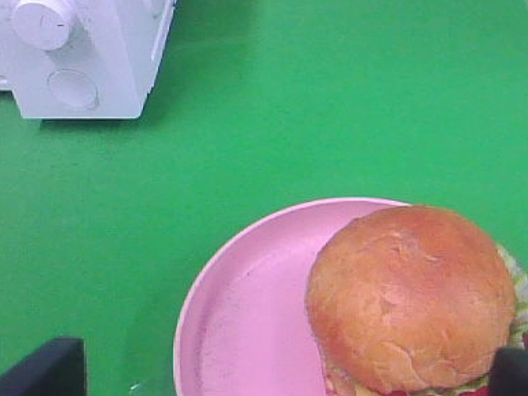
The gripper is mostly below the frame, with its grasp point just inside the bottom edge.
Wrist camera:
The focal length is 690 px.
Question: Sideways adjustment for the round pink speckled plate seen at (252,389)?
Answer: left: 1.8 centimeters

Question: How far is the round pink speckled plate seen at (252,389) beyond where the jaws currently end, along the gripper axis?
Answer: approximately 22.2 centimeters

